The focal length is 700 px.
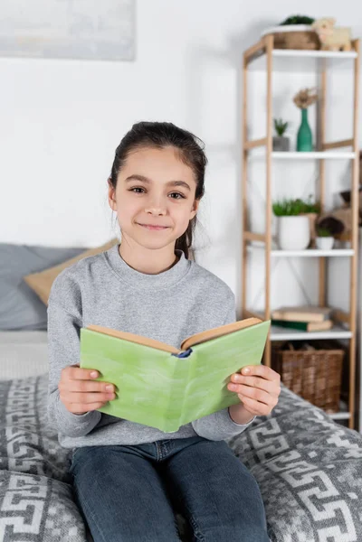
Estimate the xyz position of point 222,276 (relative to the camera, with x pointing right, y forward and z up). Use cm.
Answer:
(18, 302, -3)

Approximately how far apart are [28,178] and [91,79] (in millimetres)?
480

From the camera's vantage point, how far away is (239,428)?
1.29 m

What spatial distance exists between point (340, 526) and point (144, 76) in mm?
2127

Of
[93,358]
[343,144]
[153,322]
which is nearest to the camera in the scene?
[93,358]

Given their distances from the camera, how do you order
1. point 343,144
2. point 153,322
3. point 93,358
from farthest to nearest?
point 343,144
point 153,322
point 93,358

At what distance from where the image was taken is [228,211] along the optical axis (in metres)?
3.00

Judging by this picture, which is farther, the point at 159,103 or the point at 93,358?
the point at 159,103

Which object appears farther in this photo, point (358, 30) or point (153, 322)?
point (358, 30)

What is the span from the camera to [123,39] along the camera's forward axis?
9.27 ft

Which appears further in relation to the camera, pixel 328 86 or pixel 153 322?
pixel 328 86

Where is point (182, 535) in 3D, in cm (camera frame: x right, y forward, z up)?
(0, 114, -43)

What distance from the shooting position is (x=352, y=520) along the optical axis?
1217 mm

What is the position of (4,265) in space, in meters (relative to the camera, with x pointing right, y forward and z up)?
(-0.68, 2.69, 0.02)

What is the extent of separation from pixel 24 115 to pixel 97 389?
6.48 feet

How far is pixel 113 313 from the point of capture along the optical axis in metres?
1.31

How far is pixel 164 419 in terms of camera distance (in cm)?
110

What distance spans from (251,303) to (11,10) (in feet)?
5.10

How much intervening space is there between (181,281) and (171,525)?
1.55 ft

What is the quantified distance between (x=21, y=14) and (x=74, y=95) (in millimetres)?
365

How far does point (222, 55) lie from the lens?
2.92 metres

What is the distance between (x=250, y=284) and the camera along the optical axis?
3041mm

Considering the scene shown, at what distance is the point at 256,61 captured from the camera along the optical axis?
280cm
